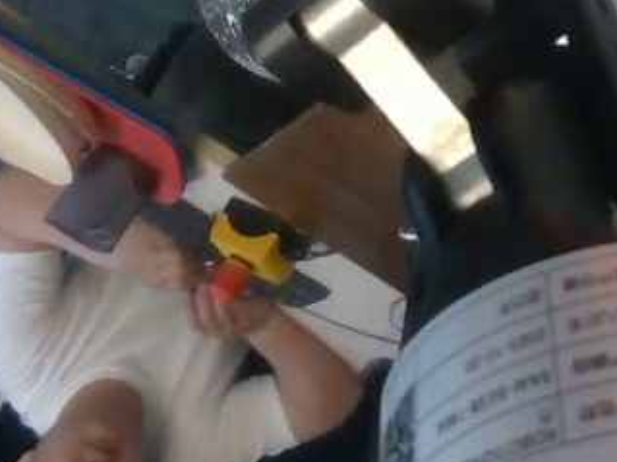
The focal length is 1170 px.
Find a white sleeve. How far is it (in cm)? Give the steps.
Pixel: (219, 443)
Endpoints: (164, 460), (280, 407)
Apparent size = √((280 − 164)² + (460 − 407)²) = 128 px
True size ≈ 19.1 cm
Depth = focal length × true size ÷ apparent size = 1170 × 19.1 ÷ 128 = 174.6 cm
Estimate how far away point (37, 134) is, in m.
1.226
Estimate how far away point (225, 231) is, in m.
1.311
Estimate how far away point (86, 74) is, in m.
1.193
